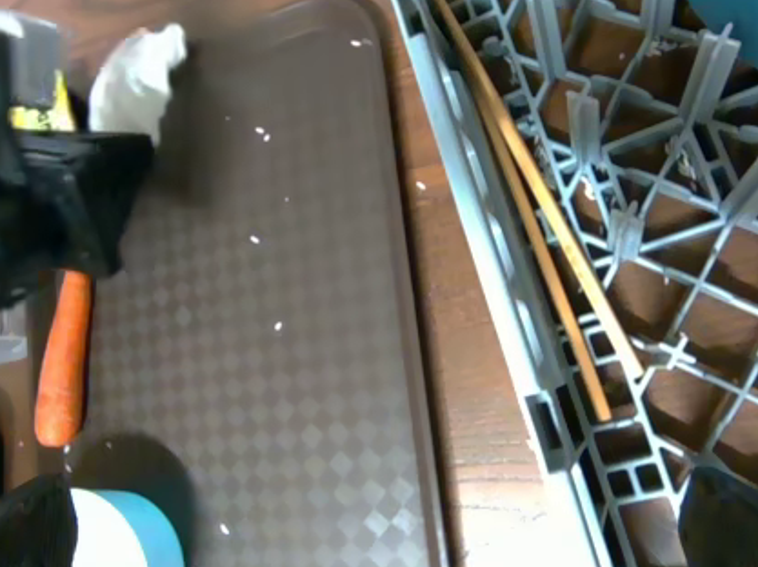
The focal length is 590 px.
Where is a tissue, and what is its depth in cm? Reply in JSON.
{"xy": [137, 71], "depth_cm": 40.7}
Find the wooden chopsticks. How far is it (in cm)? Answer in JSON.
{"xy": [533, 218], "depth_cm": 30.3}
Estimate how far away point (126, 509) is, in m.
0.359
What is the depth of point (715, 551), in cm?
8.2
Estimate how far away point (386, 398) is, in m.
0.344
